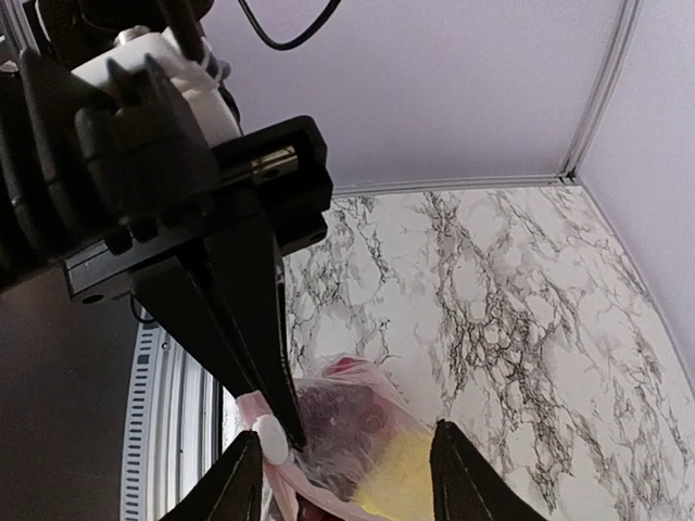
What's the distance from my viewpoint to pixel (548, 503)? 333 millimetres
i need the depth for pixel (527, 27) 496 millimetres
Camera-to-pixel (550, 123) range? 643 millimetres
Pixel (548, 503) is how far from pixel (541, 238)? 427 millimetres
Now find how far pixel (550, 123) is from pixel (232, 227). 755 millimetres
From where this photo was taken, how far away is pixel (232, 227)? 106 millimetres
In terms of depth, which comes first from the camera: pixel (541, 238) or pixel (487, 173)? pixel (541, 238)
Give the depth of pixel (596, 352) relative to the camera. 449 millimetres
